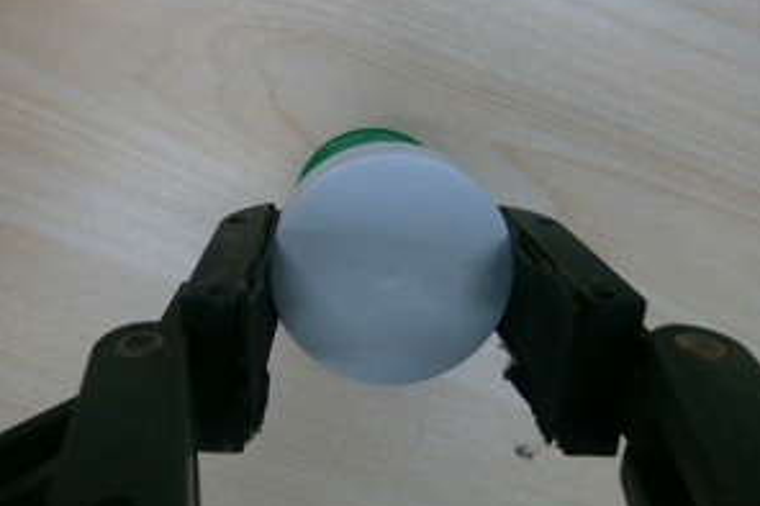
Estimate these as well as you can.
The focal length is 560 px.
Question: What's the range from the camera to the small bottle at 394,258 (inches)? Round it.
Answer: About 3in.

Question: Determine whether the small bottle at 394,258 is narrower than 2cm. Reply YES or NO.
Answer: NO.

